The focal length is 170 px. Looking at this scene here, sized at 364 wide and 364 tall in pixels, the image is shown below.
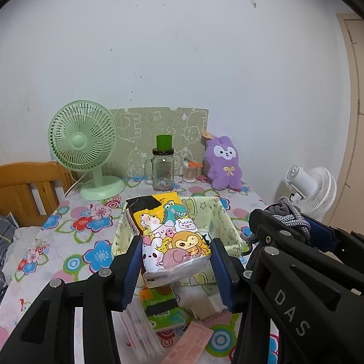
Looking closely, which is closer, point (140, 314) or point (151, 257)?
point (151, 257)

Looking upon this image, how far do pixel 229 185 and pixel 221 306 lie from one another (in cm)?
45.4

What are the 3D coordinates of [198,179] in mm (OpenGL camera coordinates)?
(65, 9, -689)

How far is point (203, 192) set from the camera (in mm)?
592

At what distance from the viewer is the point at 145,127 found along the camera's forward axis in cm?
63.5

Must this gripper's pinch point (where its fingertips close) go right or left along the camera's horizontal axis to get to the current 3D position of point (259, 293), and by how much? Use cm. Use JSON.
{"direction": "right", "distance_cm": 3.5}

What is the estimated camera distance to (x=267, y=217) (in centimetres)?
10.7

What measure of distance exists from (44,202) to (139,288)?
71.3cm

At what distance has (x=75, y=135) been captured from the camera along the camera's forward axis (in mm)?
383

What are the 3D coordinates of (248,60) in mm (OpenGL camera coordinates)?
(287, 531, -566)

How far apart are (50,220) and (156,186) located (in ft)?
1.219

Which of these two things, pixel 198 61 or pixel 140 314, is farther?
pixel 198 61

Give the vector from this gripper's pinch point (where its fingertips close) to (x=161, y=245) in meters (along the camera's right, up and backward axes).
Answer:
(-0.009, 0.003, 0.018)

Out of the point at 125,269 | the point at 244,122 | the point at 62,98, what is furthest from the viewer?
the point at 244,122

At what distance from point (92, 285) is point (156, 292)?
8.32 inches

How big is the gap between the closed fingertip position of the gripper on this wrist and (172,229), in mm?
13

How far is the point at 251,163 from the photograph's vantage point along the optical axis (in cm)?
76.7

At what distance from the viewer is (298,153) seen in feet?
2.589

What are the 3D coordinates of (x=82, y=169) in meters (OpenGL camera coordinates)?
(-0.296, 0.043, -0.454)

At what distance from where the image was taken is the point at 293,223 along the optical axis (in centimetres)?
9.9

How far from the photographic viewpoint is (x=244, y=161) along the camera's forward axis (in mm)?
760

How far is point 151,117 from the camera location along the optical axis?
24.54 inches

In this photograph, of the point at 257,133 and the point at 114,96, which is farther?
the point at 257,133

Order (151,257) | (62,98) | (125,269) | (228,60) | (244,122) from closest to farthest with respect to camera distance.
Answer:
1. (125,269)
2. (151,257)
3. (62,98)
4. (228,60)
5. (244,122)

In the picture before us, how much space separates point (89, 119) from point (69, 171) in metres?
0.316

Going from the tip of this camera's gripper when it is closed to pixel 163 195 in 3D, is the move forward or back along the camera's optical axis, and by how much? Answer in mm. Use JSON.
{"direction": "forward", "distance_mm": 20}

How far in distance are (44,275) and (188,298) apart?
0.296 m
